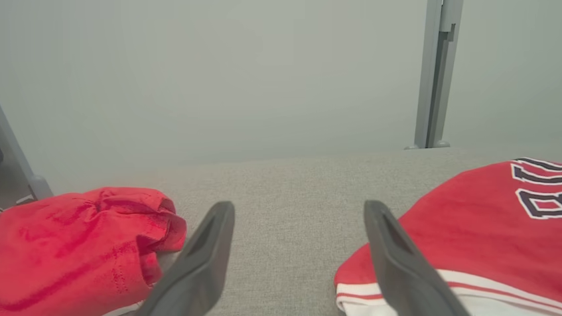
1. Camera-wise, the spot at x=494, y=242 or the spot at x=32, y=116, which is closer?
the spot at x=494, y=242
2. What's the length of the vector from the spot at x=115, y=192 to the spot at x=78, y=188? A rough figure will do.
63 centimeters
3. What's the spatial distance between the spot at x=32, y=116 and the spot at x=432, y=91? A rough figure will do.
92 centimeters
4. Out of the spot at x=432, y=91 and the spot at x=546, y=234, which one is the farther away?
the spot at x=432, y=91
